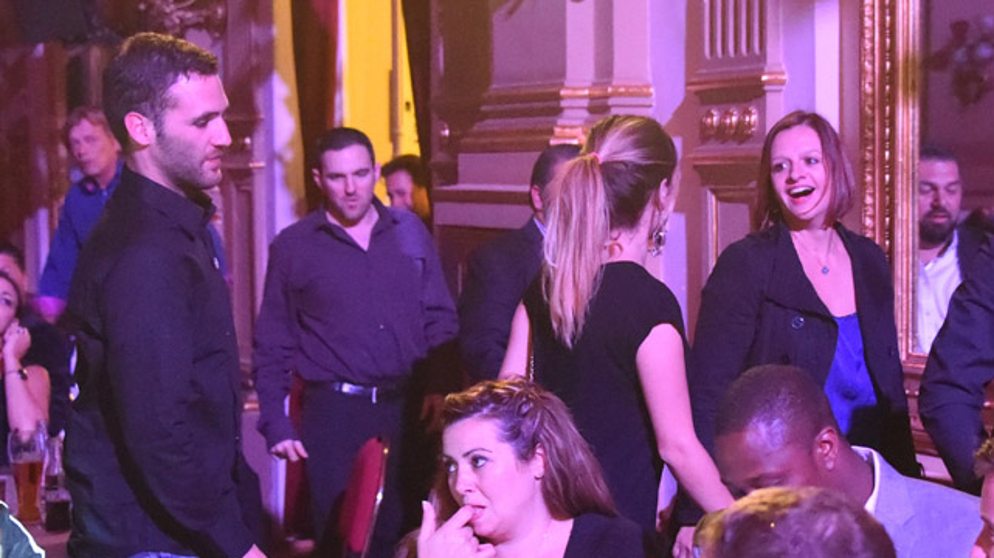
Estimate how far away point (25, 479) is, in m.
6.367
